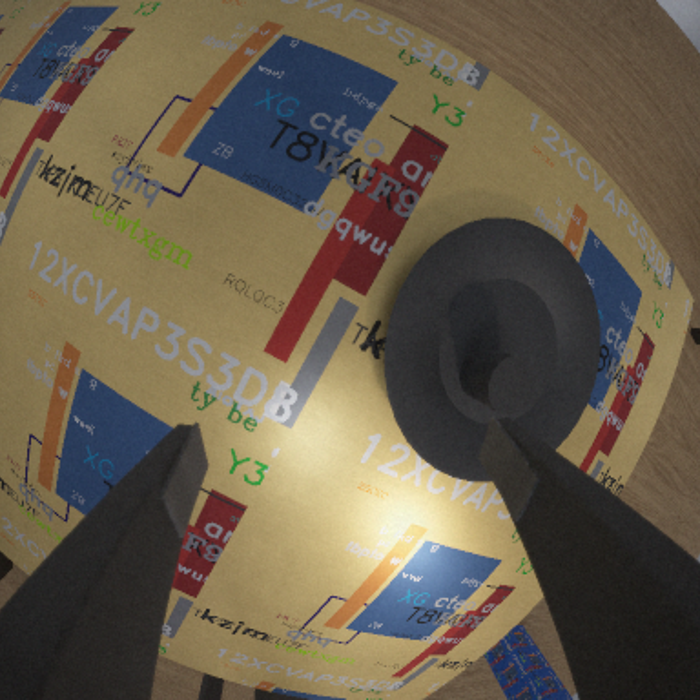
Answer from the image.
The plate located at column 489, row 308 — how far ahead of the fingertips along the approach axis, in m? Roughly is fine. Close to 0.10 meters.
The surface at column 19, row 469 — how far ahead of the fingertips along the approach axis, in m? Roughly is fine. Close to 0.06 meters.
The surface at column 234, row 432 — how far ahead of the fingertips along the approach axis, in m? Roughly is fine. Close to 0.08 meters.
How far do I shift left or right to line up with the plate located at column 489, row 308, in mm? My estimate is 96 millimeters to the right.
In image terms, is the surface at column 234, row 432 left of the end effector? yes
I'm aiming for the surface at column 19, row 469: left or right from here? Going by the photo, left.
